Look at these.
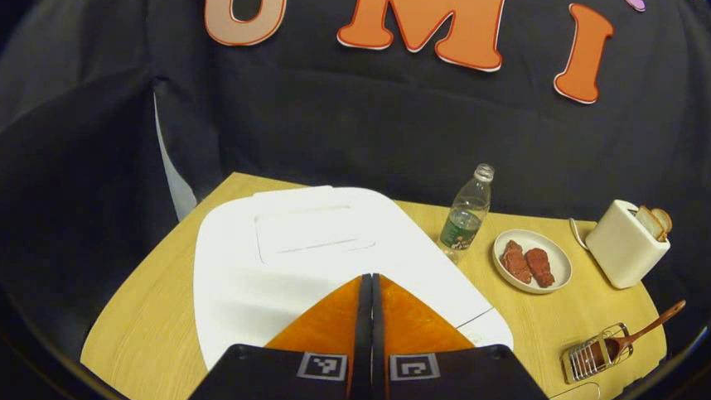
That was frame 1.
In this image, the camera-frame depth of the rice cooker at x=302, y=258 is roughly 224 millimetres.
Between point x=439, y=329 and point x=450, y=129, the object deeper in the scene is point x=450, y=129.
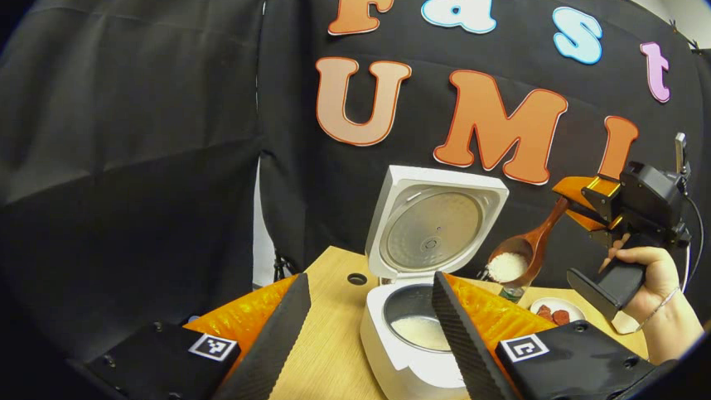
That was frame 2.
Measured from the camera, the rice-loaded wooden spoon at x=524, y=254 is 293 millimetres away.
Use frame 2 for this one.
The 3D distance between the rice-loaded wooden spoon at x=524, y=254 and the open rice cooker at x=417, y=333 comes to 277 millimetres.
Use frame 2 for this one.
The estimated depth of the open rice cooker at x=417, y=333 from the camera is 443 millimetres.
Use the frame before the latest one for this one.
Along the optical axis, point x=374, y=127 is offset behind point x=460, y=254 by 134 millimetres.
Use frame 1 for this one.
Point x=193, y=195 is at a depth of 856 millimetres.
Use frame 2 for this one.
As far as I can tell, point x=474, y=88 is 588 millimetres from the camera.
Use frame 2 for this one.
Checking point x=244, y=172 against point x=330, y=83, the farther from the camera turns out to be point x=244, y=172.
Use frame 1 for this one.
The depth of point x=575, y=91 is 409 millimetres.
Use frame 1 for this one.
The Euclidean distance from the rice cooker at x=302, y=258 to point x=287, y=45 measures 510 millimetres.
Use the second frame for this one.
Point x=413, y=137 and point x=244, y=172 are 576 millimetres apart.
